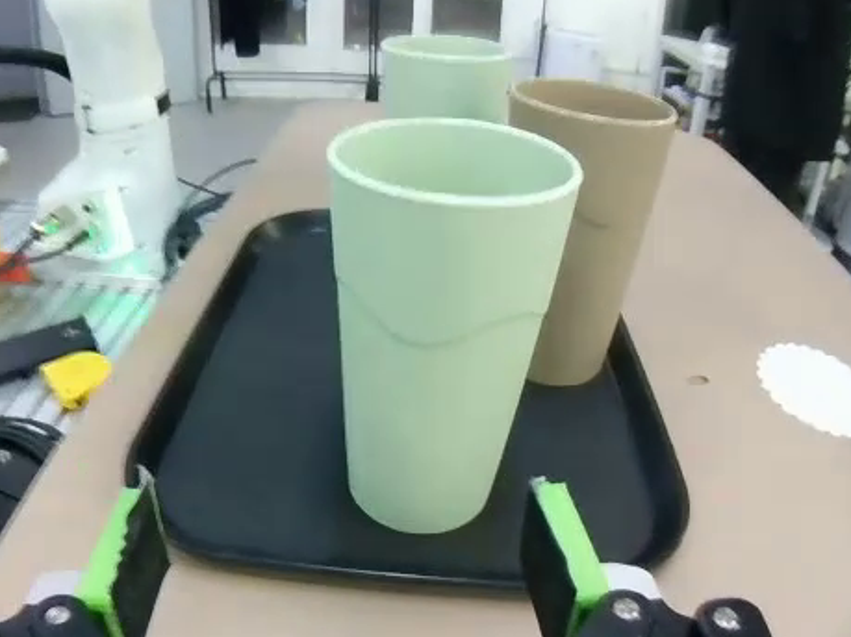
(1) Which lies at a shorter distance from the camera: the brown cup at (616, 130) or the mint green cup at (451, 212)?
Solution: The mint green cup
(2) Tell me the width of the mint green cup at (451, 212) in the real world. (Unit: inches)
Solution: 2.8 inches
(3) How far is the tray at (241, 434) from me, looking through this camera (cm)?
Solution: 33.1 centimetres
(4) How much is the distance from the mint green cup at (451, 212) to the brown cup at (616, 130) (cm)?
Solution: 13.7 centimetres
